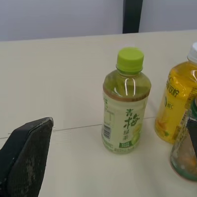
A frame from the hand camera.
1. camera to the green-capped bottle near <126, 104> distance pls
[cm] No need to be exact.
23
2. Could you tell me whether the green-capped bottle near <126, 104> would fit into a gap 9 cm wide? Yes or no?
yes
